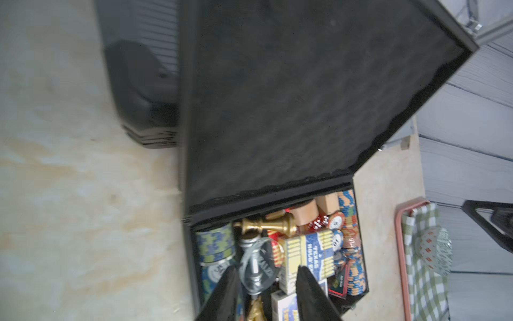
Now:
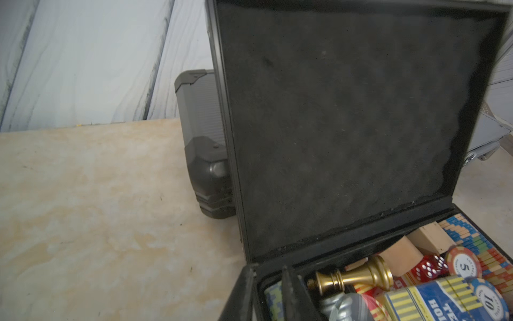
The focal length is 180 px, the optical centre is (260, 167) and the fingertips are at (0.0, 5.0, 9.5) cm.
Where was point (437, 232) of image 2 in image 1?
[333, 200]
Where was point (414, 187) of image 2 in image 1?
[336, 162]
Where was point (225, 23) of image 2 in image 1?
out of view
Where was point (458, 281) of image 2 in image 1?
[328, 233]
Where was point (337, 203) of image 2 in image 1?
[278, 168]
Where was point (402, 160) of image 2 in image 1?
[339, 143]
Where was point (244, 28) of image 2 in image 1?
out of view
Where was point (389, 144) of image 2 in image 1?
[338, 130]
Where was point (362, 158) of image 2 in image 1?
[313, 137]
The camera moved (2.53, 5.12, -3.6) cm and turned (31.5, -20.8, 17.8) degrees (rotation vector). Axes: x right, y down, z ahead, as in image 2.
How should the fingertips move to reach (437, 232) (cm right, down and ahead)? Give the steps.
Same point in image 1: (333, 200)
Lens distortion: small
With the camera's turn undone = (333, 200) rotated by (-31.5, 20.8, -17.8) degrees = (507, 302)
Shift in x = 507 - 437 = 70 px
Pixels from centre = 507 - 260 = 247 px
Depth = (focal length × move right - pixels from centre × move ahead) / shift = (180 × 2.53 - 247 × (-3.6)) / 70 = (455.4 - (-889.2)) / 70 = 1344.6 / 70 = 19.2 cm
Right of the camera ≈ 18.9 cm
Down from the camera ≈ 6.5 cm
From the fingertips = (right, down, depth) - fingertips = (18.9, 6.5, 19.2) - (0.0, 5.0, 9.5) = (18.9, 1.5, 9.7) cm
Between the fingers? no
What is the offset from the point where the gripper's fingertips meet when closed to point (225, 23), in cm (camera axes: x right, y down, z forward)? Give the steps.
Same point in image 1: out of view, so can't triangulate
Depth ≈ 11.1 cm
Right of the camera ≈ -2.2 cm
Down from the camera ≈ -8.3 cm
From the fingertips = (right, down, depth) - fingertips = (-2.2, -8.3, 11.1) - (0.0, 5.0, 9.5) = (-2.2, -13.3, 1.6) cm
Between the fingers? no
